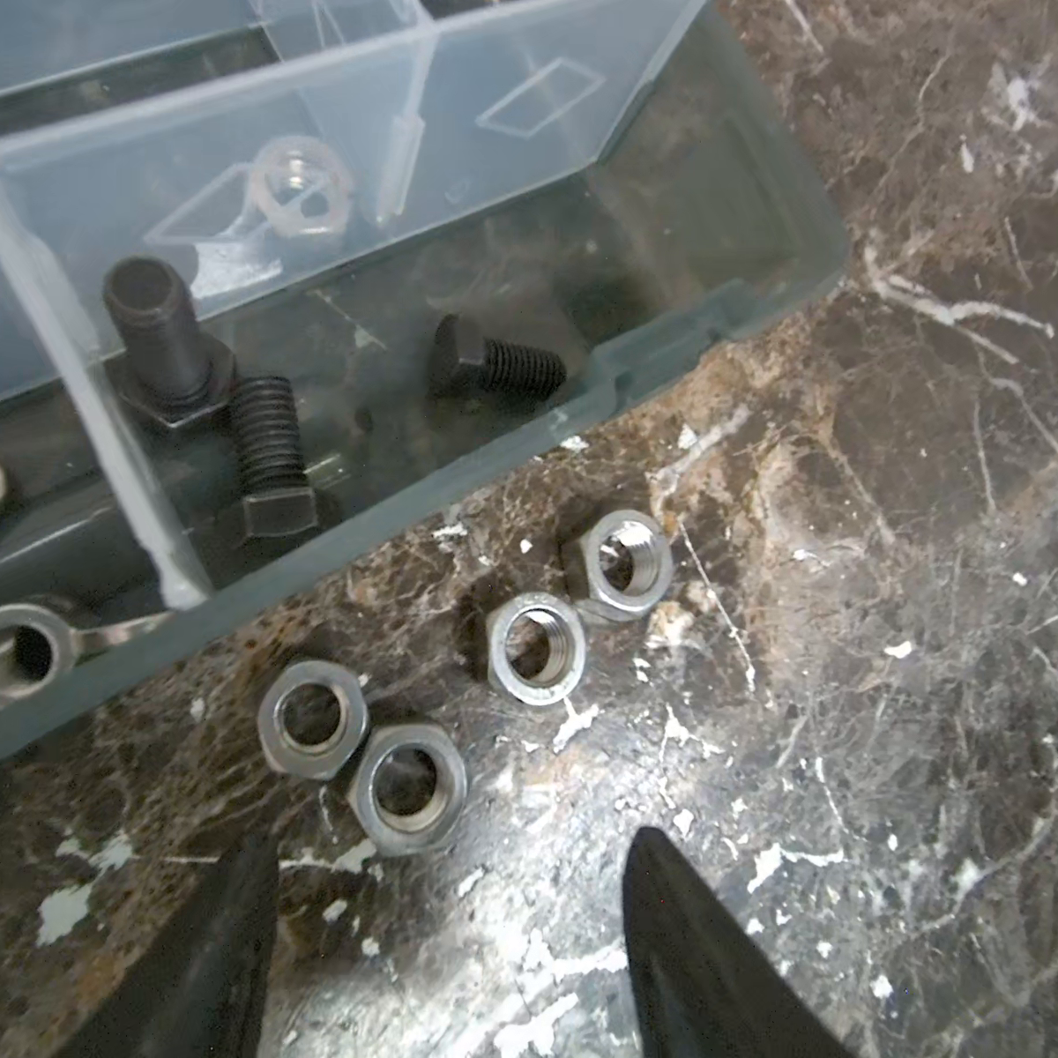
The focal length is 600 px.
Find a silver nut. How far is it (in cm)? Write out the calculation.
Position in the image: (540, 689)
Edge pixels: (487, 649), (586, 649)
Size in the image = 586 - 487 = 99 px
Physical size ~ 2.3 cm
Depth = focal length * physical size / size in the image = 600 * 2.3 / 99 = 13.9 cm
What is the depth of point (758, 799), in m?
0.154
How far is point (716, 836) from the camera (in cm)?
14.9
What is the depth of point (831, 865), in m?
0.156
